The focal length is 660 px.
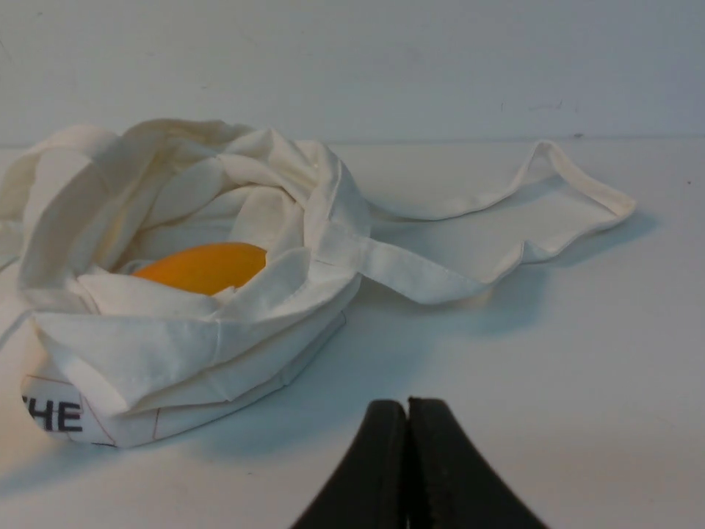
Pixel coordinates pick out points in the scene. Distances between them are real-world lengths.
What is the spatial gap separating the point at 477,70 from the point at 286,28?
0.527 ft

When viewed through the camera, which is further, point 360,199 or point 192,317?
point 360,199

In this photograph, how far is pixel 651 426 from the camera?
310mm

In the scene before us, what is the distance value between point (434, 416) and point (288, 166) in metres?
0.335

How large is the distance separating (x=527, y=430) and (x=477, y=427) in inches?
0.93

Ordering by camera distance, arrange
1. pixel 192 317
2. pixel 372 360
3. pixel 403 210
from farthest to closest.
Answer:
pixel 403 210 > pixel 372 360 > pixel 192 317

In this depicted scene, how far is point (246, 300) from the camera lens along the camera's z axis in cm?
31.8

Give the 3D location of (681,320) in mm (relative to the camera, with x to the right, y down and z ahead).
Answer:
(187, 32, 372)

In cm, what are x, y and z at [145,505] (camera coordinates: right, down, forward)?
(-8.9, 10.4, 29.1)

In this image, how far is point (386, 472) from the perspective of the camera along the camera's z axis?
89 mm

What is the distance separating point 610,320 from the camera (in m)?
0.376

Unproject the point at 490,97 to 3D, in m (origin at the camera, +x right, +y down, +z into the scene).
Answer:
(0.119, -0.144, 0.571)

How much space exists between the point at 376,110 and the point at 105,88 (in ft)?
0.768

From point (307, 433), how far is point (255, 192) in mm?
173

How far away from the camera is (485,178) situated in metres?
0.535

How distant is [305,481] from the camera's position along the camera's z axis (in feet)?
0.972

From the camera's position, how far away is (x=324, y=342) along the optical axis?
371mm

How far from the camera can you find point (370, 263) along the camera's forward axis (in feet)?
1.140

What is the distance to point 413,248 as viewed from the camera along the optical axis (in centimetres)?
45.5

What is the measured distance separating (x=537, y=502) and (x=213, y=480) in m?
0.142

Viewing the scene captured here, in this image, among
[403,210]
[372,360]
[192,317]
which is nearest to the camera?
[192,317]

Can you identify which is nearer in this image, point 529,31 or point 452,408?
point 452,408
